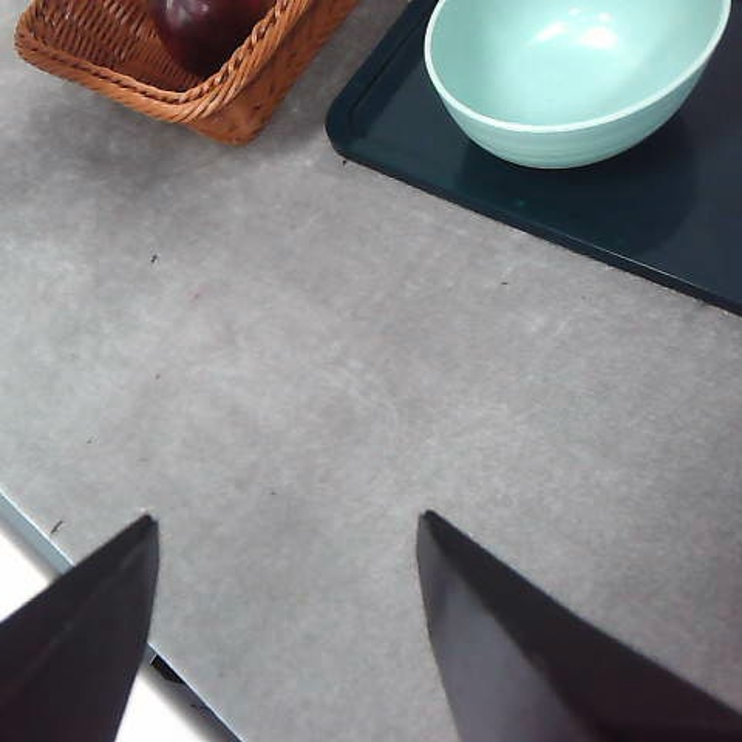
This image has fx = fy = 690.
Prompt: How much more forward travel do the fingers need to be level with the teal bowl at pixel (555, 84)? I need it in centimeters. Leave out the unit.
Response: 27.6

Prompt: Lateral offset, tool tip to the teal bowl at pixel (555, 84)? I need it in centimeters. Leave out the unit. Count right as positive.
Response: 13.6

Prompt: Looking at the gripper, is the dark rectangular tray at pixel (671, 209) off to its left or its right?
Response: right

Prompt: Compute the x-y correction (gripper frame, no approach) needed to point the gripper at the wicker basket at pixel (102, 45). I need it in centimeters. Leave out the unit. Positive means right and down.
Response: -12.2, -10.4

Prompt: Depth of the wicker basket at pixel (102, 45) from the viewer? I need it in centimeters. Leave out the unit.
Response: 46.9

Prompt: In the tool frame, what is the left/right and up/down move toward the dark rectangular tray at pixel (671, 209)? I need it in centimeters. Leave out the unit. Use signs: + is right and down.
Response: 16.8, -2.7

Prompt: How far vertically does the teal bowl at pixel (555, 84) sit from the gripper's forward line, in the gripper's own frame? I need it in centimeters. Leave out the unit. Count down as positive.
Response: -7.8

